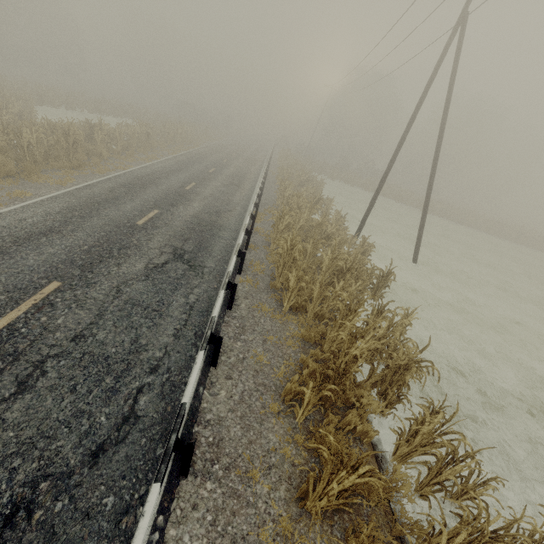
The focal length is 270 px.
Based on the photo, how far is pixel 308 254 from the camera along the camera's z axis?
10531 mm

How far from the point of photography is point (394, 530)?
4.10 m

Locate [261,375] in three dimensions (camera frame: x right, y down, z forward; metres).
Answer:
(-0.23, 2.25, 5.93)

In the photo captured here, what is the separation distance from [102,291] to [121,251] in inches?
80.8

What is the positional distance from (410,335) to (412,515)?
612cm

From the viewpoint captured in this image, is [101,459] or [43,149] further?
[43,149]

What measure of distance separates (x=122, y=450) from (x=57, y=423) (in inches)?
40.4

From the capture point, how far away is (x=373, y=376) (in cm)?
659

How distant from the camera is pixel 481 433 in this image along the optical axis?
693 centimetres

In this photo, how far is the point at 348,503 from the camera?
427cm

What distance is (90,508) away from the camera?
330 centimetres

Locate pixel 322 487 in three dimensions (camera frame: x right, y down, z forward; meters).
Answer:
(0.69, 2.95, 3.72)

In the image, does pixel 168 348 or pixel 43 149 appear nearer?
pixel 168 348

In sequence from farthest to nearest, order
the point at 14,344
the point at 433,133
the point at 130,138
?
the point at 433,133 > the point at 130,138 > the point at 14,344

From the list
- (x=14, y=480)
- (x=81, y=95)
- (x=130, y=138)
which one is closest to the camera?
(x=14, y=480)

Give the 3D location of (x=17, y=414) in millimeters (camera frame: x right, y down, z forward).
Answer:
(-3627, 2028, 3875)

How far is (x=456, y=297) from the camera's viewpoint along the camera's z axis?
1455cm

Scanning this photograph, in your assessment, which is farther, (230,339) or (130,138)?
(130,138)

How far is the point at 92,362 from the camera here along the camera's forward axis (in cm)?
487
